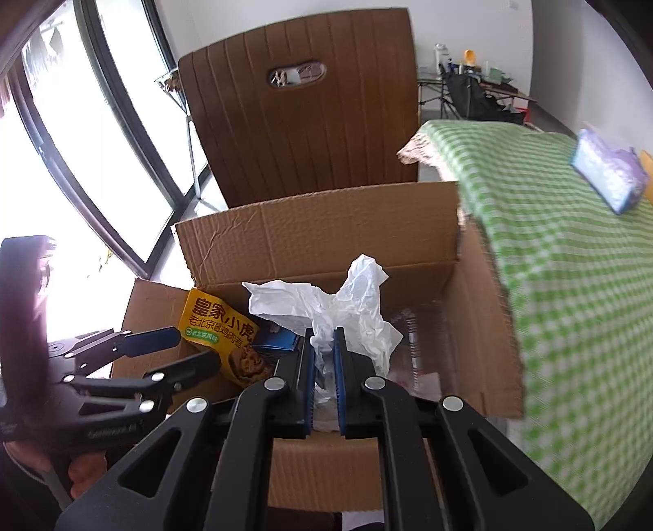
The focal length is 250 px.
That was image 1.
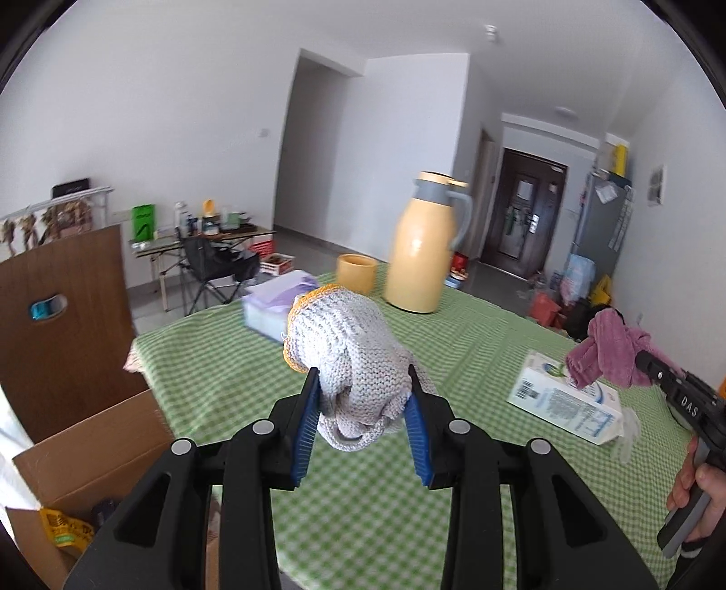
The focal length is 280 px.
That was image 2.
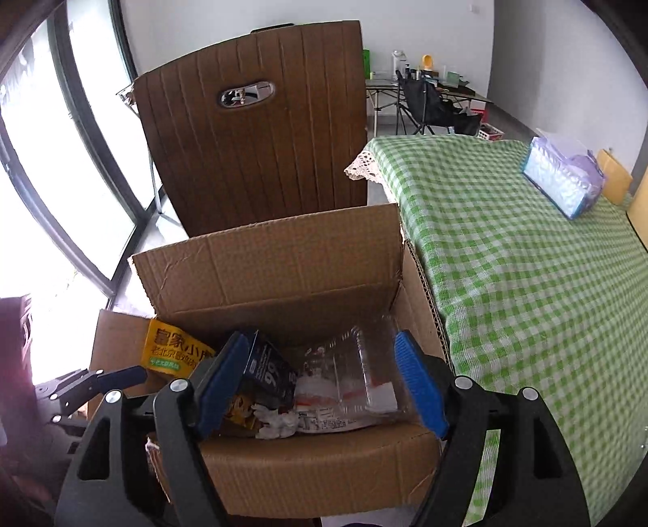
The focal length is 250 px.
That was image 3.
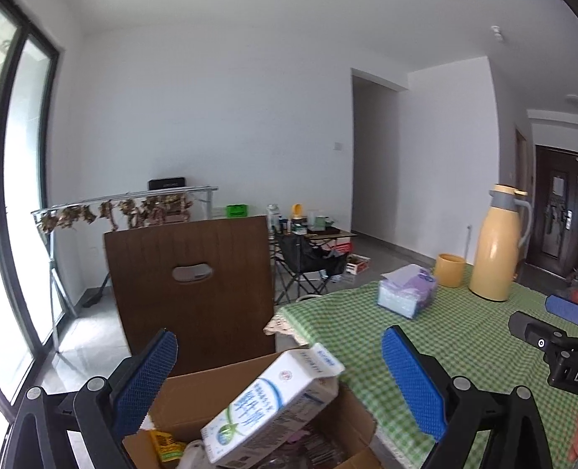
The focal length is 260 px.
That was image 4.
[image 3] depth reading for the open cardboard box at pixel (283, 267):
0.24 meters
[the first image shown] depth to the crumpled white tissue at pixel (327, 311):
0.14 meters
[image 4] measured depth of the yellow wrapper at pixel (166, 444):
0.25 meters
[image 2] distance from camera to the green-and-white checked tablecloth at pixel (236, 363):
0.37 meters
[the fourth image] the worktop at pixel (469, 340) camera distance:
0.37 meters
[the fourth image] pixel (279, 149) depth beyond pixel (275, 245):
0.43 meters
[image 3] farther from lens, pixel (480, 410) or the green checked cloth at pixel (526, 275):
the green checked cloth at pixel (526, 275)
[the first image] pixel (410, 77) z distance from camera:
0.28 meters
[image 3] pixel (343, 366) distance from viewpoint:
0.30 meters
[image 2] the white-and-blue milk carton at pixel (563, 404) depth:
0.32 meters
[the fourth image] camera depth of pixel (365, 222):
4.23 meters
